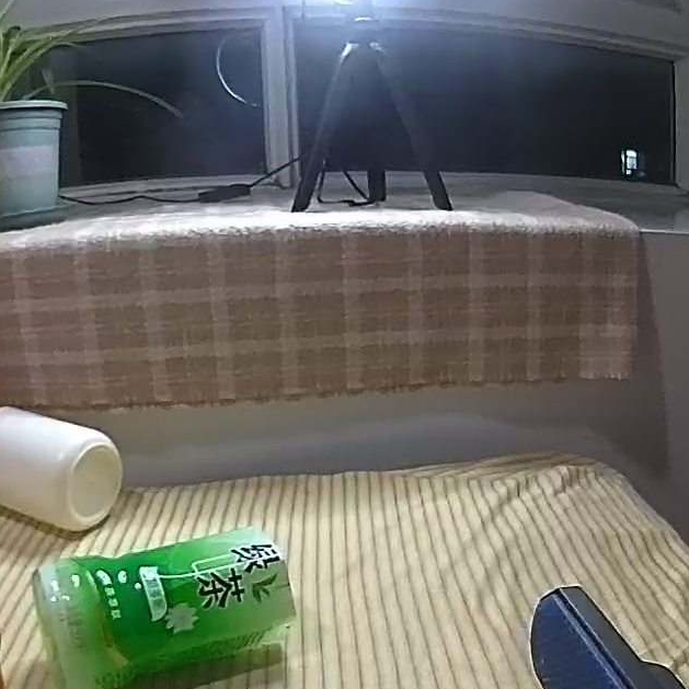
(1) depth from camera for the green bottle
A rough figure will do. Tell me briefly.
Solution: It's about 29 cm away.
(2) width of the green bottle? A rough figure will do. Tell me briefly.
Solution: I'd say 6 cm.
